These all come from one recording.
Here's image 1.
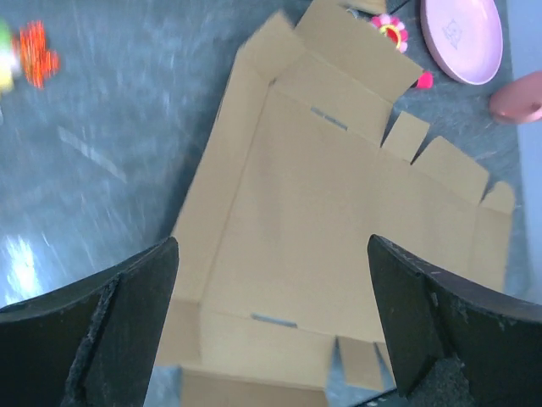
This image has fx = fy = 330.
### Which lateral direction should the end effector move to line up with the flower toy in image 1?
right

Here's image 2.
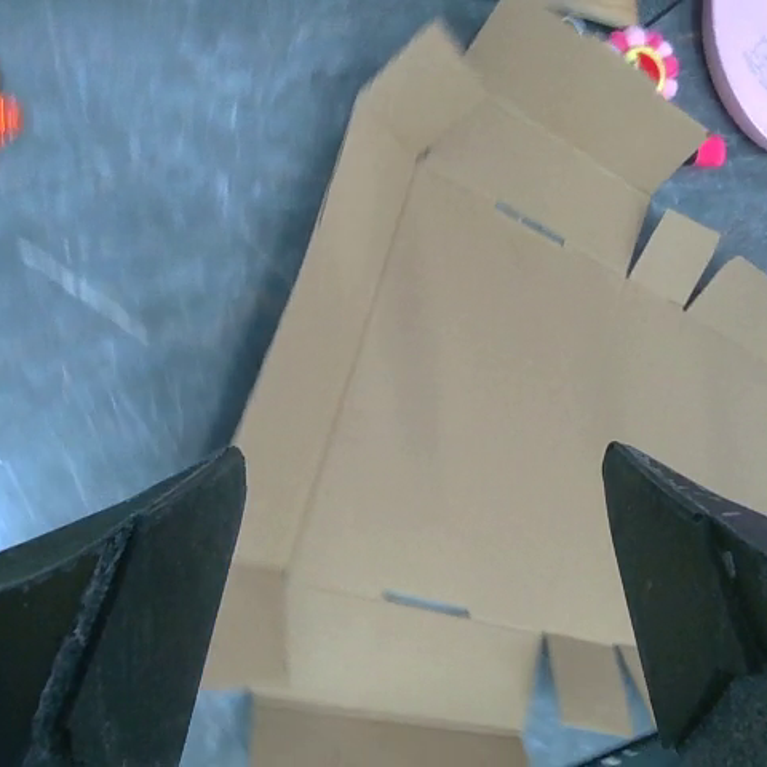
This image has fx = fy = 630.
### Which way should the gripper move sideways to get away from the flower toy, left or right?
left

